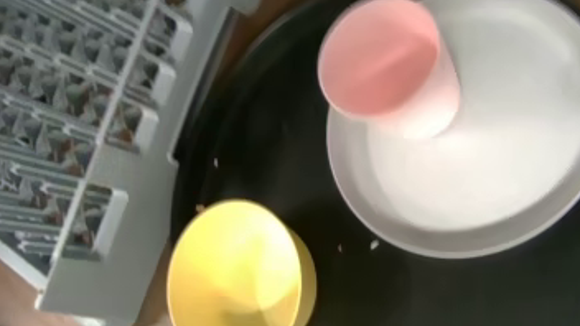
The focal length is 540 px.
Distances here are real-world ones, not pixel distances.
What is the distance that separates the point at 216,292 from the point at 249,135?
0.135 m

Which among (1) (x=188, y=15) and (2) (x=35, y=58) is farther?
(2) (x=35, y=58)

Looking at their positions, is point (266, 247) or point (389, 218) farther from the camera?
point (266, 247)

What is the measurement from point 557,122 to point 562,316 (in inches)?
4.76

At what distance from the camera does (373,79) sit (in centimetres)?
31.6

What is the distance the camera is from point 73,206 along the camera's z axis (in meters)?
0.418

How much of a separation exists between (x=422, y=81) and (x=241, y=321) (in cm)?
23.8

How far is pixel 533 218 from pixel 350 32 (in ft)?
0.526

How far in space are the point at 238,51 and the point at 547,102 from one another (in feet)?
0.836

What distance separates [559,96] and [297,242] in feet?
0.651

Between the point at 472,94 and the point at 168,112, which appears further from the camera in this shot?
the point at 168,112

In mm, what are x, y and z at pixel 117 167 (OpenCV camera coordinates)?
(-139, 3, 433)

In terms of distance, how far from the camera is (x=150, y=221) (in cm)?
47.2

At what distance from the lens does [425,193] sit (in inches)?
14.70

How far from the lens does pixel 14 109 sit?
0.637m

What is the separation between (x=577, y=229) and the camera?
1.056 feet

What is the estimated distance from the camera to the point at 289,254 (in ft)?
1.364

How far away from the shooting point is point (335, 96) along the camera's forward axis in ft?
1.068

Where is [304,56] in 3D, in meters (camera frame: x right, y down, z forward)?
(0.012, -0.090, 0.456)

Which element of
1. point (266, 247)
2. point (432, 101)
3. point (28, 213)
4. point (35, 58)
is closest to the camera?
point (432, 101)

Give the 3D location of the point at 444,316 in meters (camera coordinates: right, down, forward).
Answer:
(0.102, 0.102, 0.350)

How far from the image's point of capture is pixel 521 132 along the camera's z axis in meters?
0.351

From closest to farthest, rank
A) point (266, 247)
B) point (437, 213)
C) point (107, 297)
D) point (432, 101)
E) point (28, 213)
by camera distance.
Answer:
point (432, 101) → point (437, 213) → point (266, 247) → point (107, 297) → point (28, 213)
